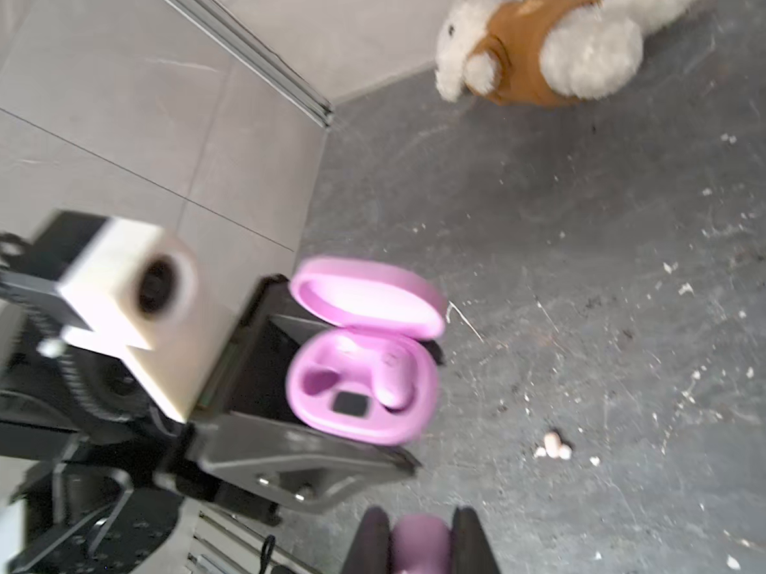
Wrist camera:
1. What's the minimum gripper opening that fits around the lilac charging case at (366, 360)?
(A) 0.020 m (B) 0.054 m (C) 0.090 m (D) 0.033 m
B
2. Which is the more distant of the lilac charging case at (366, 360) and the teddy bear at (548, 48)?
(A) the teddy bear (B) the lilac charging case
A
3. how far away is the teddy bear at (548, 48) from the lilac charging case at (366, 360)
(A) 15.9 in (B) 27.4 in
A
